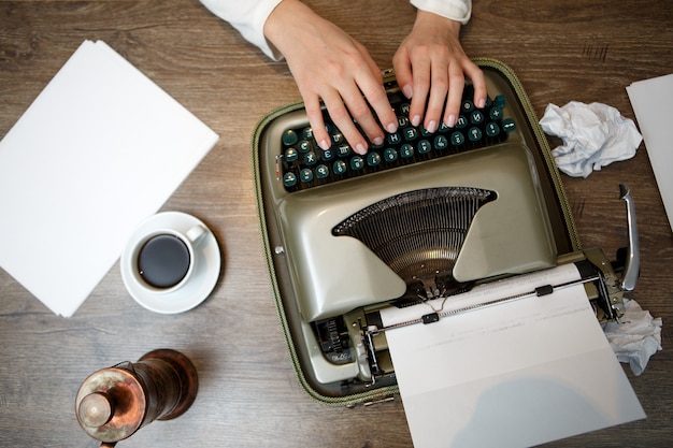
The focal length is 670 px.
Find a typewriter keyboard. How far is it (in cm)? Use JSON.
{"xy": [395, 145], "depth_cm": 74.5}
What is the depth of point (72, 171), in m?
0.845
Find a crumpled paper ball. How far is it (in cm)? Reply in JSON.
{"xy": [589, 136], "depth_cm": 78.2}
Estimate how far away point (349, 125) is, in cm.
73.4
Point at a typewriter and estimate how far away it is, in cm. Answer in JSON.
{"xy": [413, 230], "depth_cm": 71.7}
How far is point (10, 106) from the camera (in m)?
0.864
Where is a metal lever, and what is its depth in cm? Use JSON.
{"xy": [632, 243], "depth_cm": 67.2}
